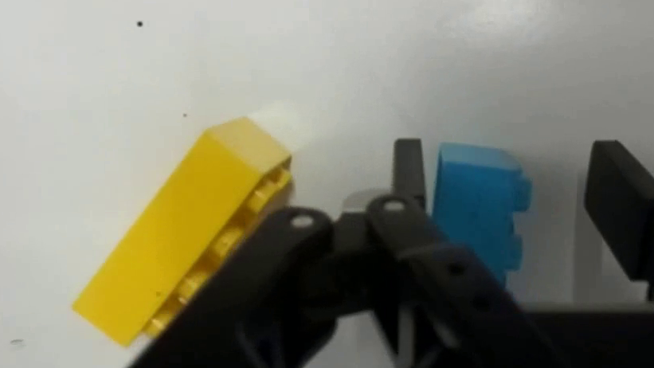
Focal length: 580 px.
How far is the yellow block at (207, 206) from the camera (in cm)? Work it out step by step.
Physical size ≈ 6.9 cm
Opposite edges: (106, 334), (265, 133)
Size in pixels = sqrt((265 - 106)^2 + (334 - 133)^2) = 256 px
Distance from the camera = focal length * physical size / size in pixels = 580 * 6.9 / 256 = 15.6 cm
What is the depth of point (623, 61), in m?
0.169
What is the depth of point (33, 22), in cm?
17.9
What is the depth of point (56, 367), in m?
0.197
